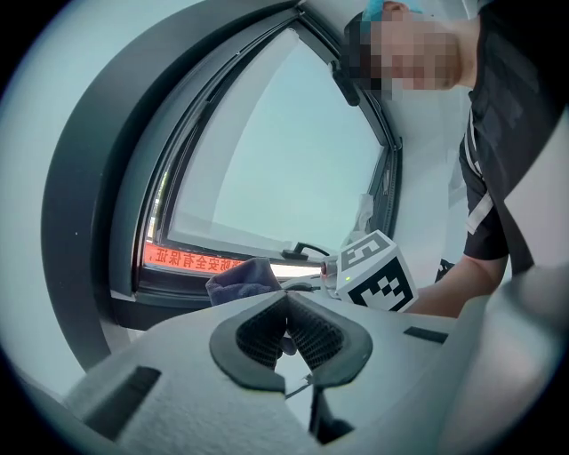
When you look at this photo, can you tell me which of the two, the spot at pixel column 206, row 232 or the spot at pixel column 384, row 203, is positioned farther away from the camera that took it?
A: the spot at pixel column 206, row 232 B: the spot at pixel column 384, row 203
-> B
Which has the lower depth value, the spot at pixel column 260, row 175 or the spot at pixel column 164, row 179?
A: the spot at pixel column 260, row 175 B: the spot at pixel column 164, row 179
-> B
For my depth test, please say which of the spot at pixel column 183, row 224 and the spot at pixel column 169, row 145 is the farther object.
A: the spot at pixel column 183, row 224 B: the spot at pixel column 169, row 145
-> A
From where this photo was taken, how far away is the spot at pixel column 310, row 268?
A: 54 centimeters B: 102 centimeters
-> A
